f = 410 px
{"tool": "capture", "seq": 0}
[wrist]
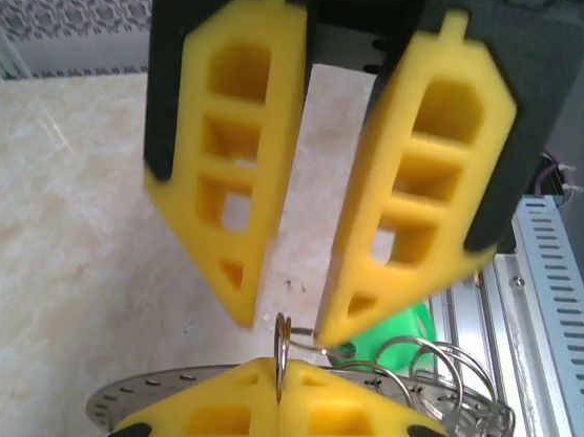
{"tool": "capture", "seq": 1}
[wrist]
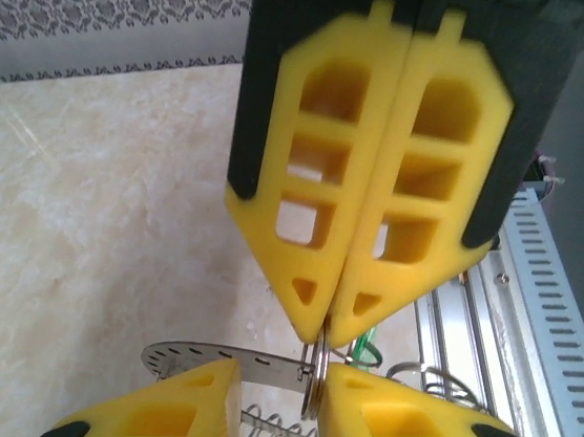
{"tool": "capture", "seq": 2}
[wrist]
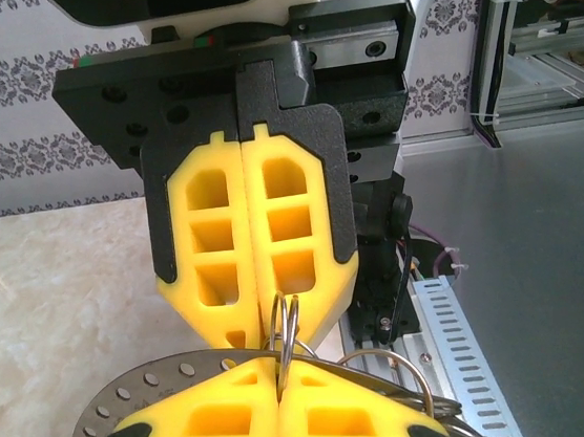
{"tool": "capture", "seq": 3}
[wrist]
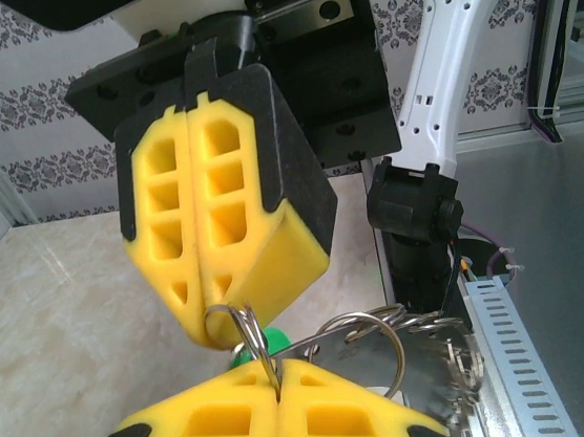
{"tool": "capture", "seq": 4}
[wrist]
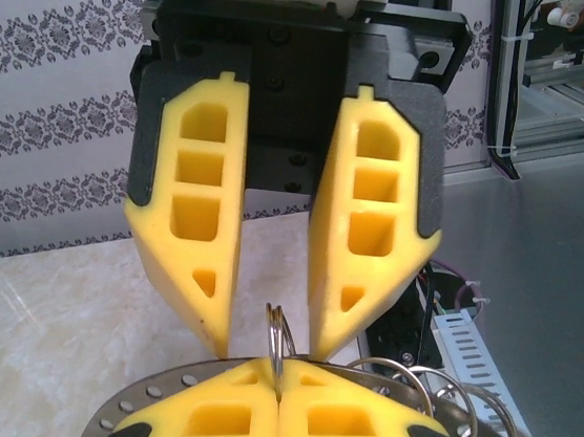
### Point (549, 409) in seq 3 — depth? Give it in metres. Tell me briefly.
Estimated at 0.351 meters.

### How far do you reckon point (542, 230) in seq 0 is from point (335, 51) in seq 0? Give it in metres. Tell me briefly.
~0.371 meters

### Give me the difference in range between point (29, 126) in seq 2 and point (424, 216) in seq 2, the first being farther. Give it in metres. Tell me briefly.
I'd say 0.135 meters.

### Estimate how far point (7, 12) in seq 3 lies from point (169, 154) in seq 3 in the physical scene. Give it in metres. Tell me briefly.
Close to 0.735 meters.

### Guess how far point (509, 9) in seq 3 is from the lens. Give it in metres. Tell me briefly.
It's 0.610 meters away.

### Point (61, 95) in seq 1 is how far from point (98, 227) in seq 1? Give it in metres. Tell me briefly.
Somewhere around 0.310 meters.

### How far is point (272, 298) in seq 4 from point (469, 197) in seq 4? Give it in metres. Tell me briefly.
Around 0.358 meters, point to point.

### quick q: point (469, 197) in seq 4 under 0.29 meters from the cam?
no

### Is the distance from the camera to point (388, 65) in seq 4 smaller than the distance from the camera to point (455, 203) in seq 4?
yes

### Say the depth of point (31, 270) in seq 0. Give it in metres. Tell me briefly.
Roughly 0.444 meters.

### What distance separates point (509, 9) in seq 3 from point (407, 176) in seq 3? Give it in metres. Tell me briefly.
I'd say 0.389 meters.

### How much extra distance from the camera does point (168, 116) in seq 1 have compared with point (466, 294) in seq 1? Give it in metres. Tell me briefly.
0.209 meters.

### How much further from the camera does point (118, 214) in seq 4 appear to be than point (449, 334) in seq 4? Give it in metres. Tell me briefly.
Approximately 0.349 meters.

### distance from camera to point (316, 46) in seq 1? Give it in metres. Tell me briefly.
I'd estimate 0.068 meters.

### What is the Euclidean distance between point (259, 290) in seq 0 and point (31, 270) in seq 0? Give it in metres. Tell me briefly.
It's about 0.459 meters.

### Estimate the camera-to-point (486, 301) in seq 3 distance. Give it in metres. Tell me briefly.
About 0.450 meters from the camera.

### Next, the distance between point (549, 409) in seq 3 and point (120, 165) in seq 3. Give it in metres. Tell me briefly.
That's roughly 0.397 meters.

